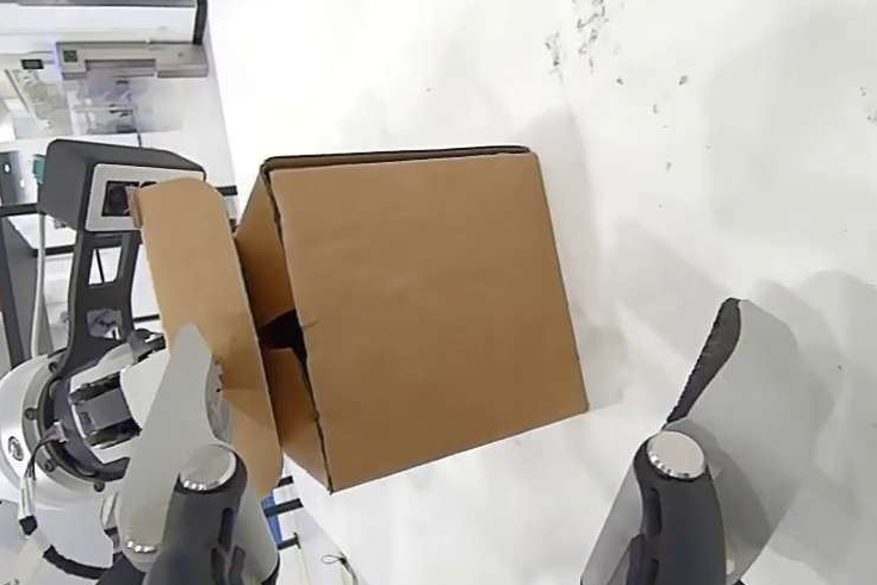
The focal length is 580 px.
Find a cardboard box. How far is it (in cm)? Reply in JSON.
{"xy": [408, 305], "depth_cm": 15.3}
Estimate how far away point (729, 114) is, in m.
0.115
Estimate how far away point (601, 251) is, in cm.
15.9
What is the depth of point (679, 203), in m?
0.131
